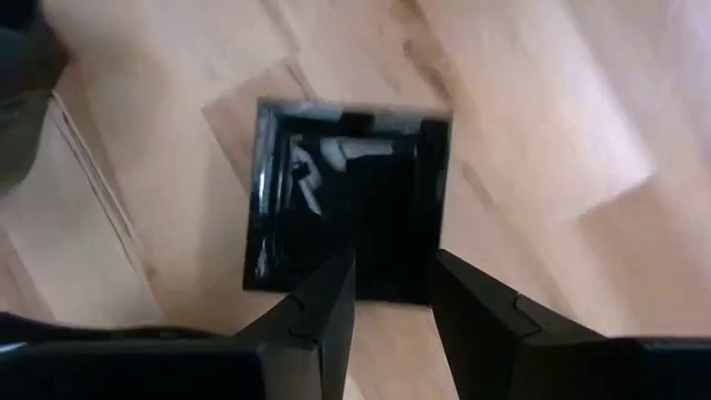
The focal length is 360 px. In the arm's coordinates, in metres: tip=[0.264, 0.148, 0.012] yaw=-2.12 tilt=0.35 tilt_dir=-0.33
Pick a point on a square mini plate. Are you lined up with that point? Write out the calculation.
Square mini plate: at (349, 165)
Spot straight below the gripper: (396, 251)
Offset right in the image ≈ -0.017 m
Offset up in the image ≈ 0.031 m
Image right, in the arm's axes = (cos(yaw), sin(yaw)) = (cos(-2.12), sin(-2.12)) = (-0.522, -0.853)
Image up, in the arm's axes = (-sin(yaw), cos(yaw)) = (0.853, -0.522)
Move = offset right * image right + offset up * image up = -0.017 * (-0.522, -0.853) + 0.031 * (0.853, -0.522) = (0.035, -0.002) m
New position = tip + move = (0.264, 0.148) + (0.035, -0.002) = (0.299, 0.146) m
Distance to move = sqrt(0.035^2 + (-0.002)^2) = 0.035 m
Lined up (within 0.02 m)? 0.035 >= 0.02, so no
